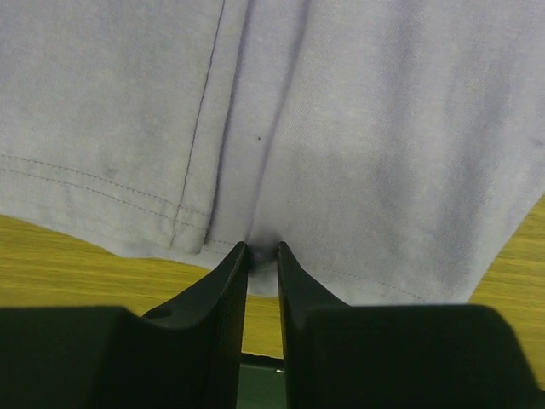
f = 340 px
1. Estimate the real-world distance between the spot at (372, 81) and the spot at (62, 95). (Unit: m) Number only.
0.115
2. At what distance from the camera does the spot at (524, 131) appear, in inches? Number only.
4.8
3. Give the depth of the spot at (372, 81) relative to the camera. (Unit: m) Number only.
0.116
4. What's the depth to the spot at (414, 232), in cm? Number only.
14.5
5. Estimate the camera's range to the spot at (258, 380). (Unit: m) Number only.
0.212
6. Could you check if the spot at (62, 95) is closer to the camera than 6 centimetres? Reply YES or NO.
NO.
